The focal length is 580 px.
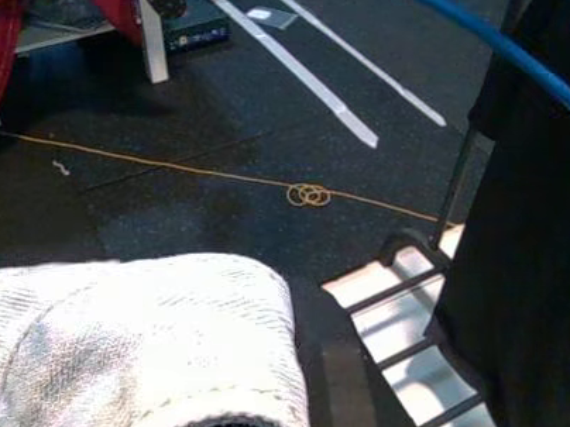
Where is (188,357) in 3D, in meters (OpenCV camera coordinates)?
(-0.012, 0.017, 0.068)

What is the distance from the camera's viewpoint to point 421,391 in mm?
968

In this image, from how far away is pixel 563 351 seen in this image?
2.278 ft

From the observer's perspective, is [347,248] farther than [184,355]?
Yes

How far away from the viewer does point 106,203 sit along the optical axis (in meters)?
1.166

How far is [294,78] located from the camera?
1.516 metres

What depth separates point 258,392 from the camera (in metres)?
0.067

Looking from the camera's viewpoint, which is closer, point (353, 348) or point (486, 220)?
point (353, 348)

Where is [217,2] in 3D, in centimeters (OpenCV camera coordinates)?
(-20.9, -65.0, 176.8)

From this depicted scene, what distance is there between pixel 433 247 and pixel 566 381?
349mm

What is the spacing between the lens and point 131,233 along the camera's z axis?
1.115 meters

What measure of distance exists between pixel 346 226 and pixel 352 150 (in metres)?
0.237

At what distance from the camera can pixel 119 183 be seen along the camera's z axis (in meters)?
1.207

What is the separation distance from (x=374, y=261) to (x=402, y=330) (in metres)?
0.146

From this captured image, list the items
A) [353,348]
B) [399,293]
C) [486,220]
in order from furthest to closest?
[399,293] → [486,220] → [353,348]

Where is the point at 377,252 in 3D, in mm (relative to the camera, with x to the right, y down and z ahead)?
(178, 78, 1133)

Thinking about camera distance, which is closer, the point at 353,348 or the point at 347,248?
the point at 353,348

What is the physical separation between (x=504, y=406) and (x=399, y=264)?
1.173 ft

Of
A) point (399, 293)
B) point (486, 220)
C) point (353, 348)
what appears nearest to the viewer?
point (353, 348)

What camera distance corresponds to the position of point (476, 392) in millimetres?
900

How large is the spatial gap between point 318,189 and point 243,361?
117.1 centimetres

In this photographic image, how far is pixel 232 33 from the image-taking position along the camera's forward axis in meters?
1.653

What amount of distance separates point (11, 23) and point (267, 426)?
120.1cm
